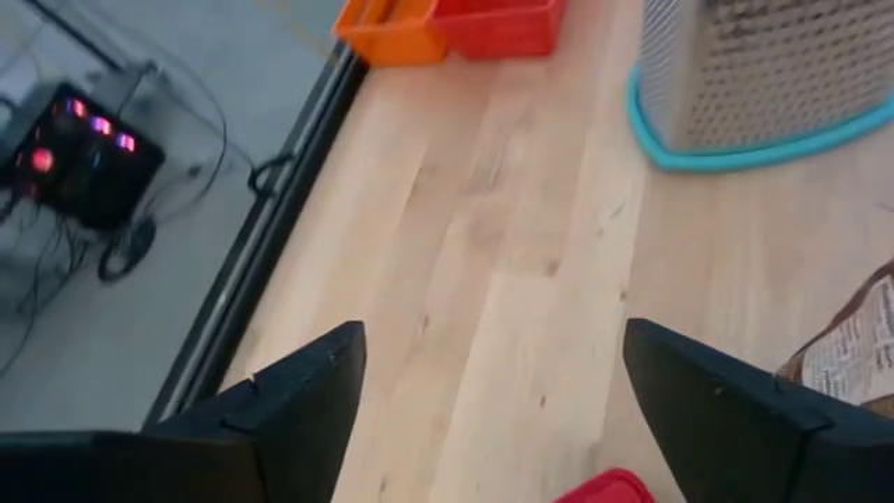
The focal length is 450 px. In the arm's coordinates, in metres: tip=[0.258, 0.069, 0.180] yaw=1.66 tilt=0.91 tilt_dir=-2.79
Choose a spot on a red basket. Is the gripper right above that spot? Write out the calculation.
Red basket: at (492, 28)
Going straight down, the gripper lands at: (572, 440)
Error right in the image ≈ -0.018 m
Error up in the image ≈ 0.326 m
Image right, in the arm's axes = (cos(yaw), sin(yaw)) = (cos(1.66), sin(1.66)) = (-0.089, 0.996)
Image up, in the arm's axes = (-sin(yaw), cos(yaw)) = (-0.996, -0.089)
Move = error right * image right + error up * image up = -0.018 * (-0.089, 0.996) + 0.326 * (-0.996, -0.089) = (-0.323, -0.047) m
Goal = tip + move = (0.258, 0.069) + (-0.323, -0.047) = (-0.065, 0.022) m
Distance to move = sqrt((-0.323)^2 + (-0.047)^2) = 0.326 m
Lined up (within 0.02 m)? 0.326 >= 0.02, so no
